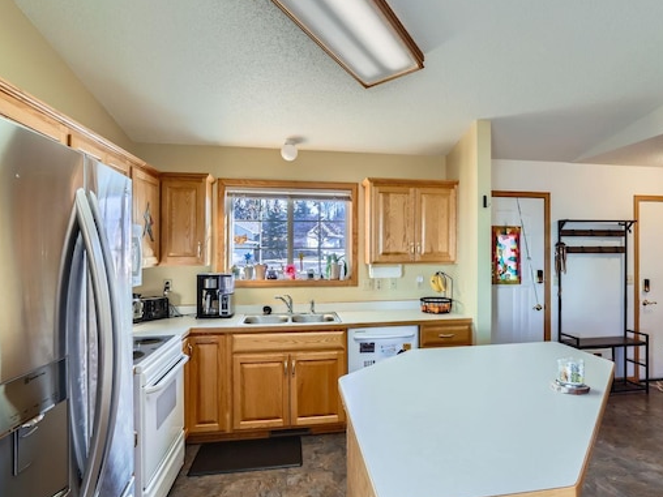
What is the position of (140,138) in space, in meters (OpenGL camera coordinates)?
(-1.67, 0.97, -3.52)

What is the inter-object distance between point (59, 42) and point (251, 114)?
1.18 m

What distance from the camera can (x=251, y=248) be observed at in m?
3.77

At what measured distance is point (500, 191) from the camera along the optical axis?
387 centimetres

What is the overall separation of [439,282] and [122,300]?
113 inches

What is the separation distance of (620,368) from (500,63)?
3563 mm

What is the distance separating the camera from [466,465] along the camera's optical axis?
103 centimetres

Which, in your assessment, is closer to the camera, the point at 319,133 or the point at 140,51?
the point at 140,51

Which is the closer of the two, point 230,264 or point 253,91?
point 253,91

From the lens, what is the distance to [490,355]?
2098 mm

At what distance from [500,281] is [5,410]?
384 centimetres

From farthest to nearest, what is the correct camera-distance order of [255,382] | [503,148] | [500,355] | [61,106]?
[503,148], [255,382], [61,106], [500,355]

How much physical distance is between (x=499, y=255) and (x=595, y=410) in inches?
104

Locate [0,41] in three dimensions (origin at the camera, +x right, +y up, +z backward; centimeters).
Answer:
(-163, 103, -204)

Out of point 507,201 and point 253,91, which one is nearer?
point 253,91

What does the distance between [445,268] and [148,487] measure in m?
2.89

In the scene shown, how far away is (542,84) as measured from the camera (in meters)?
2.58

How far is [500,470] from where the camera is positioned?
1002 mm

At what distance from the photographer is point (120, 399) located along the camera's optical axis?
122 cm

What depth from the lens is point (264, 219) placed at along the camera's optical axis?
3778mm

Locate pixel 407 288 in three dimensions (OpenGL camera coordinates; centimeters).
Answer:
(78, -41, -380)

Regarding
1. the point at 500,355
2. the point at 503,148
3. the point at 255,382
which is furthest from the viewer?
the point at 503,148

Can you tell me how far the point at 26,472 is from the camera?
37.1 inches
